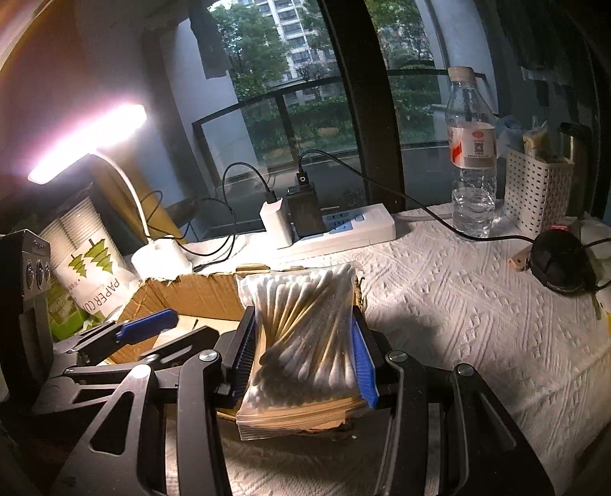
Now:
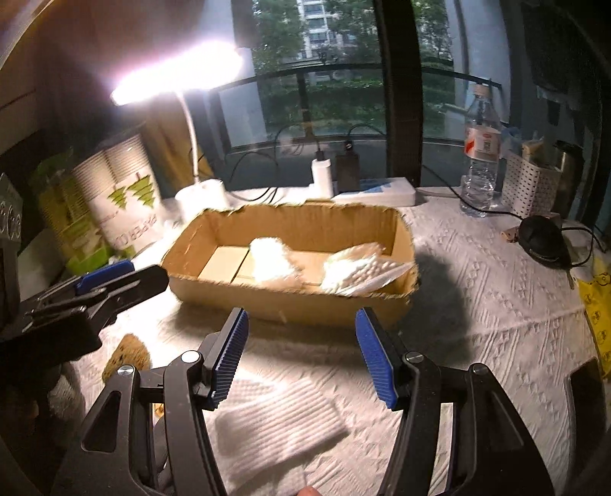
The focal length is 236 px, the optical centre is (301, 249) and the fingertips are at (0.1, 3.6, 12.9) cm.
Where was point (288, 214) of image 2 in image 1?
[223, 283]
